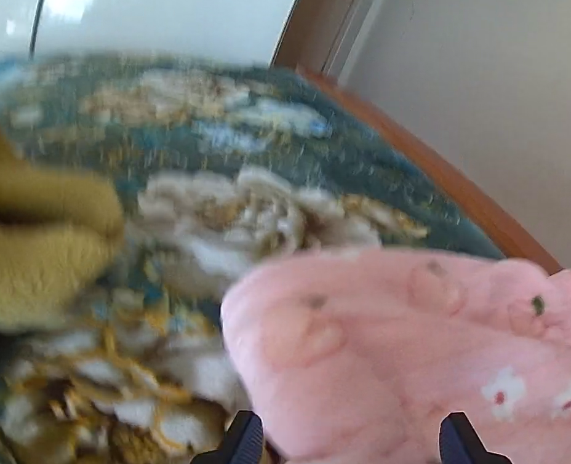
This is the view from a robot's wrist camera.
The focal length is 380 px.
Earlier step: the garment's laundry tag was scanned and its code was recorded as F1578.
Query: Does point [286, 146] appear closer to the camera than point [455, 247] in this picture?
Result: Nope.
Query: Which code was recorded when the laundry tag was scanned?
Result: F1578
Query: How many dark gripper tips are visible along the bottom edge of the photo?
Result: Two
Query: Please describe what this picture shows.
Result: A pink, patterned plush fabric item lies on a dark teal floral textile near a fuzzy mustard-coloured item, with a pale wall on the right and two dark gripper tips at the bottom edge.
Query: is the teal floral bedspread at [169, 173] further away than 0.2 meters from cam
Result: Yep.
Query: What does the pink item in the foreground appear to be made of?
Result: Soft, plush fabric
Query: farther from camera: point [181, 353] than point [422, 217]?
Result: Nope.
